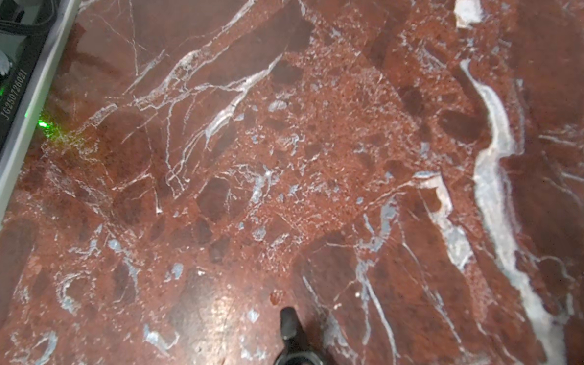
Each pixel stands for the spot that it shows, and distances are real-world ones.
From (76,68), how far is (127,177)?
0.095m

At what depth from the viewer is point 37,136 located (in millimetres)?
192

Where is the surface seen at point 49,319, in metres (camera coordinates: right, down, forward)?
(-0.104, 0.055, 0.139)

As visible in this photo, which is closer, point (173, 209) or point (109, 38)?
point (173, 209)

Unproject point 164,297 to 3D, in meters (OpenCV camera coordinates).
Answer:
(-0.052, 0.044, 0.132)

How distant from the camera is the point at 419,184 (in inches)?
5.05

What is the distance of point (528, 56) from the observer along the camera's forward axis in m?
0.142

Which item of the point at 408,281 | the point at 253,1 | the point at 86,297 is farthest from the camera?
the point at 253,1

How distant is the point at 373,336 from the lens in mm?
109

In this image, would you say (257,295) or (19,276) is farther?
(19,276)

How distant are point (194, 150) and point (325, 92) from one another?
0.068 metres

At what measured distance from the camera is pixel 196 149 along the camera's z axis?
0.161 m

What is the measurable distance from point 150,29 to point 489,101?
19.1 cm

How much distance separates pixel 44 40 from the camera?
228 mm

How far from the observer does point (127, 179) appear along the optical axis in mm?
163

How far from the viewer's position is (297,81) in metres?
0.165

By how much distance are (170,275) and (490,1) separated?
0.185 m

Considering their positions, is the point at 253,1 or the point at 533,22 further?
the point at 253,1

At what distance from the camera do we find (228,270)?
0.429 feet

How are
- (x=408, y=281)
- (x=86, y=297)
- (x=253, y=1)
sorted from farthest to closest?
1. (x=253, y=1)
2. (x=86, y=297)
3. (x=408, y=281)

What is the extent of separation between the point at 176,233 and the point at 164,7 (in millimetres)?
146

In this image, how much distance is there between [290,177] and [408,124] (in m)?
0.054

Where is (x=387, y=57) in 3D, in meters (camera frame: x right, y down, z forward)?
(0.045, -0.054, 0.159)
